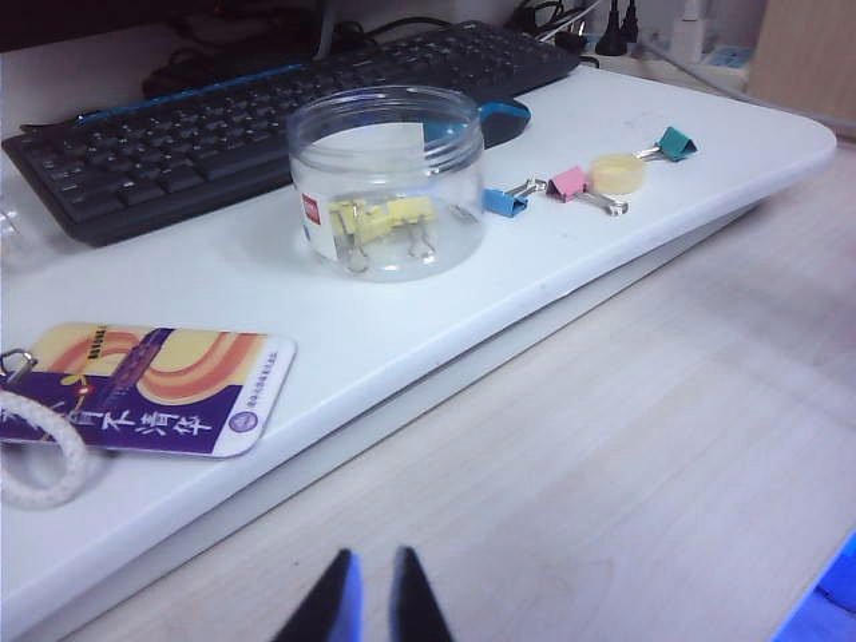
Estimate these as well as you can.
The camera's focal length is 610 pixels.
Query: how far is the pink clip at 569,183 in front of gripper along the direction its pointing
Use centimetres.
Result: 30.0
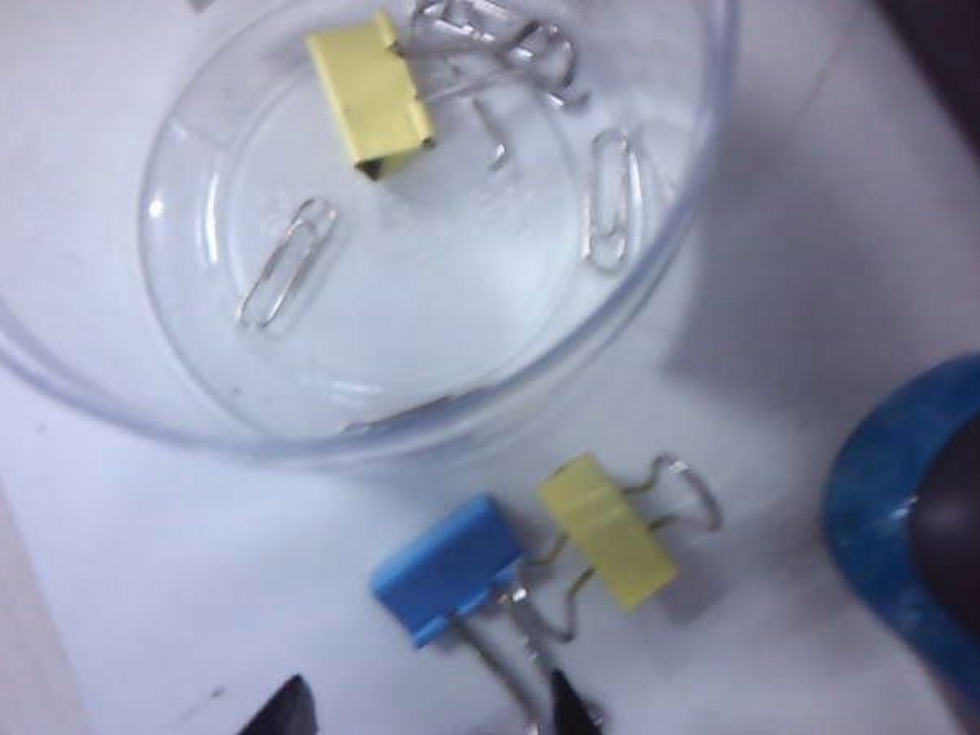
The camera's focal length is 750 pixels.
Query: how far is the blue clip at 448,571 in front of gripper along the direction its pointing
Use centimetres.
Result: 3.3
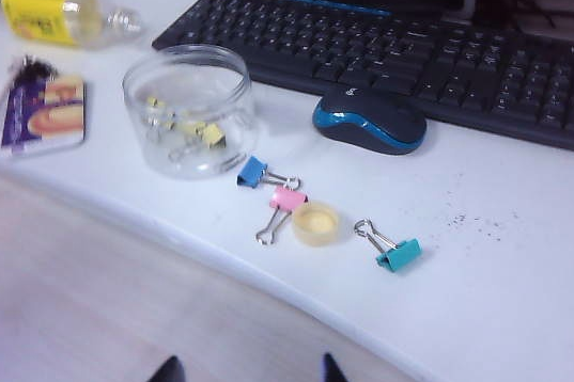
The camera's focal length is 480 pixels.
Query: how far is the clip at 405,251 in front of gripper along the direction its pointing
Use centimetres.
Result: 18.0
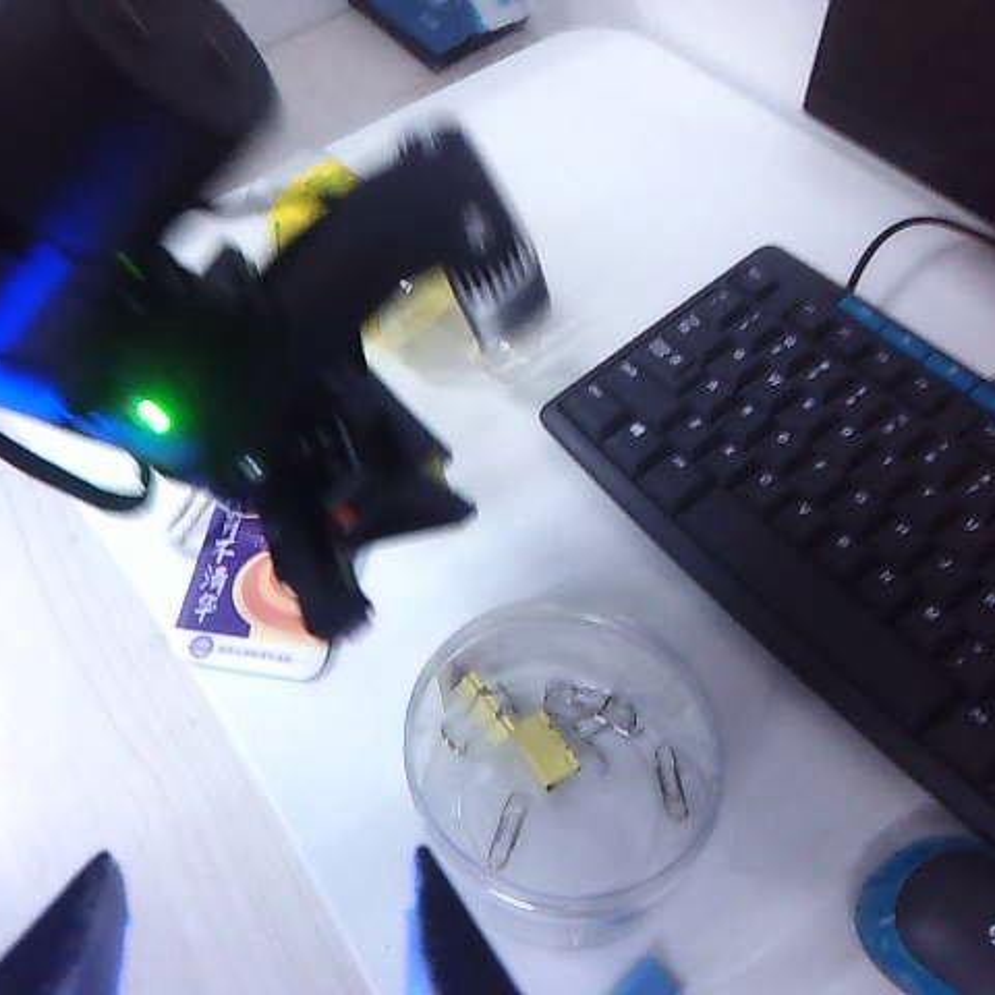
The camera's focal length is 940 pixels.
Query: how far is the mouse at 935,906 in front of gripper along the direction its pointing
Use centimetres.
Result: 11.6
